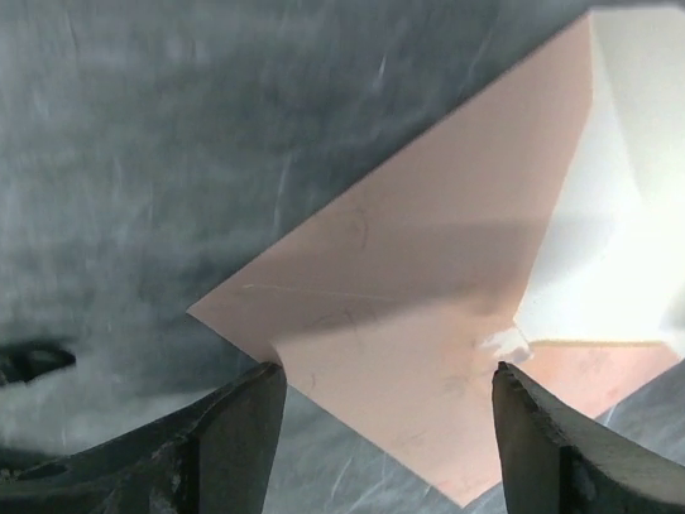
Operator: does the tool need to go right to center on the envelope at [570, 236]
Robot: Yep.
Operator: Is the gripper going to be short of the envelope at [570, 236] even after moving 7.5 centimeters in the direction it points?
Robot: Nope.
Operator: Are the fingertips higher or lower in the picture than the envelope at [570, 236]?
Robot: Lower.
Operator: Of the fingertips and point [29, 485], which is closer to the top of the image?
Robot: The fingertips.
